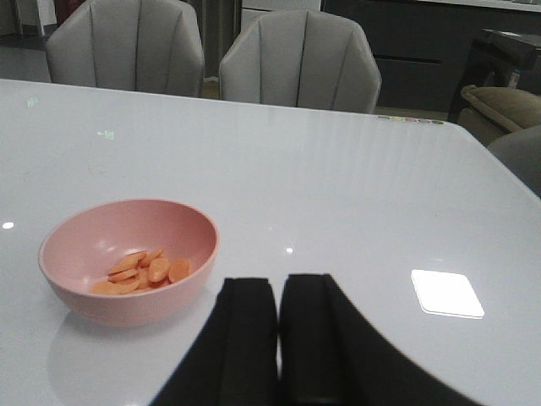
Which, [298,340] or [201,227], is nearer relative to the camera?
[298,340]

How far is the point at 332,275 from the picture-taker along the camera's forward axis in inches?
16.08

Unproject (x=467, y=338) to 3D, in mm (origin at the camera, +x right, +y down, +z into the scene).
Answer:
(167, 121, 351)

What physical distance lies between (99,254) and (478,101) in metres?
1.525

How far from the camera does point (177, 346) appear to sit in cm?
31.9

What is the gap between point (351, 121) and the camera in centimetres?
85.0

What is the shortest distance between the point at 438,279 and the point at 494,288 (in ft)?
0.175

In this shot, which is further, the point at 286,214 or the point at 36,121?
the point at 36,121

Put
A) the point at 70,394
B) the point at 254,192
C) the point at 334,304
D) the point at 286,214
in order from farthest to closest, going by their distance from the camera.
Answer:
the point at 254,192 > the point at 286,214 > the point at 70,394 > the point at 334,304

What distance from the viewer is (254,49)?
1.264m

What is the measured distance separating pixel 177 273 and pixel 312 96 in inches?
41.21

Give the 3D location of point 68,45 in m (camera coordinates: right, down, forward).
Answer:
(-0.602, -0.447, 1.270)

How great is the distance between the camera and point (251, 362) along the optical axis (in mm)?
84

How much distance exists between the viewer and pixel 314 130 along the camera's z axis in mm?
782

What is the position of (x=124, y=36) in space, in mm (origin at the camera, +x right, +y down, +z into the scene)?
(-459, -500, 1342)

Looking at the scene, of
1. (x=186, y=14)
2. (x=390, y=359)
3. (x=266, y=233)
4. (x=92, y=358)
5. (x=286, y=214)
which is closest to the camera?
(x=390, y=359)

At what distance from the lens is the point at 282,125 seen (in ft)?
2.616

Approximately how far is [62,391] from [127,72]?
125.5cm

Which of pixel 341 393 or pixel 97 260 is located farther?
pixel 97 260

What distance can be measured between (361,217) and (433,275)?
0.380 feet

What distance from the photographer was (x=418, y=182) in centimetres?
62.0

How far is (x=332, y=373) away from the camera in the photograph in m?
0.083

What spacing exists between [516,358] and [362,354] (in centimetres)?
33.0
